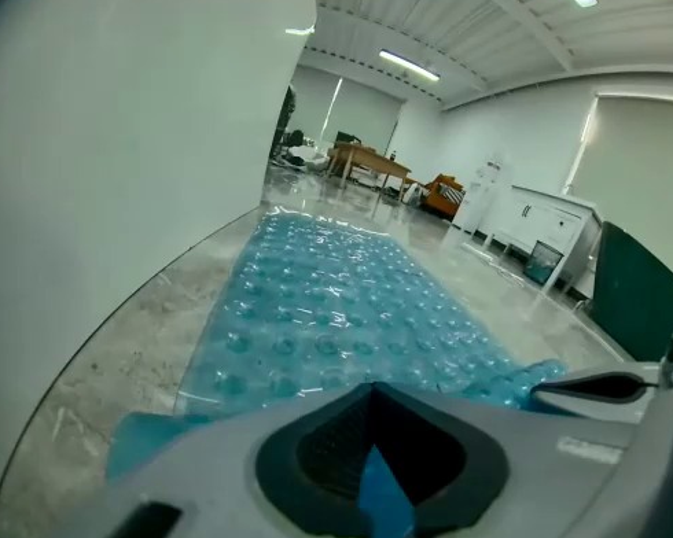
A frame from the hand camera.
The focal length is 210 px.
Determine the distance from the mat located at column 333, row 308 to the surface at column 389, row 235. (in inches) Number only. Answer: 20.7
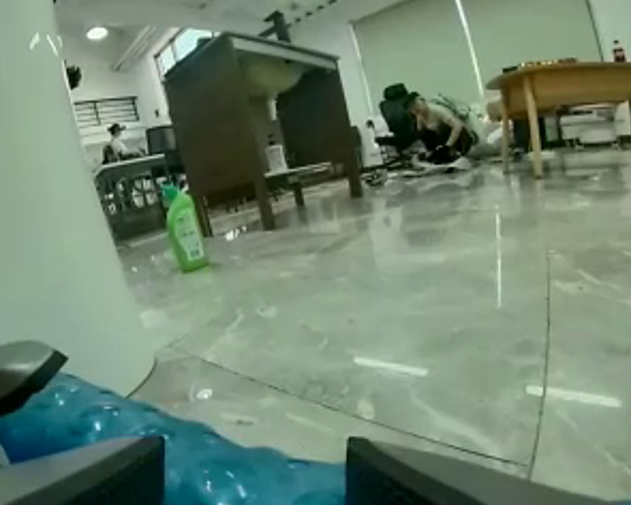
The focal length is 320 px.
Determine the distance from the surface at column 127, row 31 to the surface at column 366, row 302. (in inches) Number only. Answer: 225.8
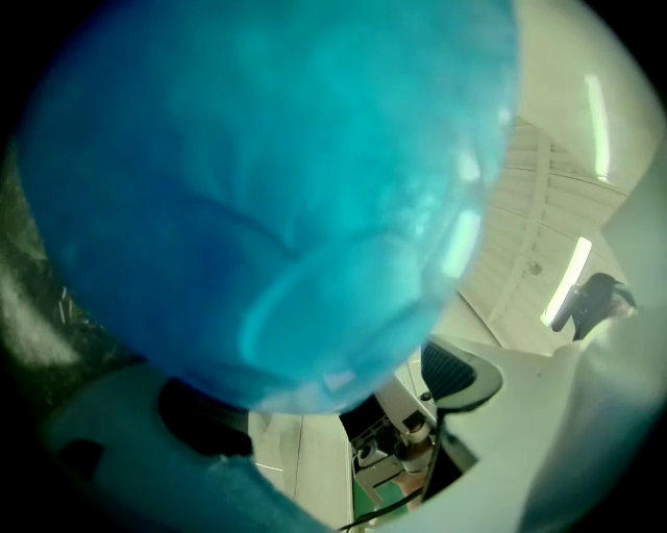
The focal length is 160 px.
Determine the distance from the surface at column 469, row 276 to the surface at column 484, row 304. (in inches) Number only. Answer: 27.8
